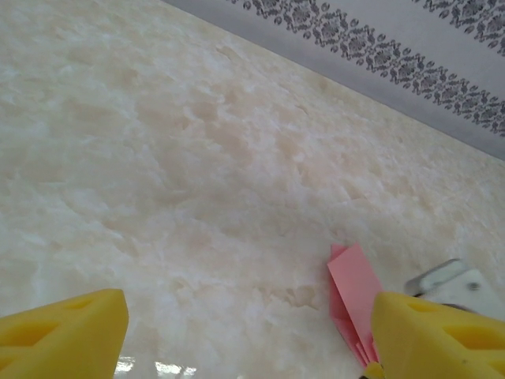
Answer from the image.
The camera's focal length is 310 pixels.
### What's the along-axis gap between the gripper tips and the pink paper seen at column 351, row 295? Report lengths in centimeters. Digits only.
21.6

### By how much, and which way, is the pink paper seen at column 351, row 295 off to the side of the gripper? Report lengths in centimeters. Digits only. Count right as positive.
+12.5

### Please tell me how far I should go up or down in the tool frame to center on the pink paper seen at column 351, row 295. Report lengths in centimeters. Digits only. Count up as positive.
-20.8

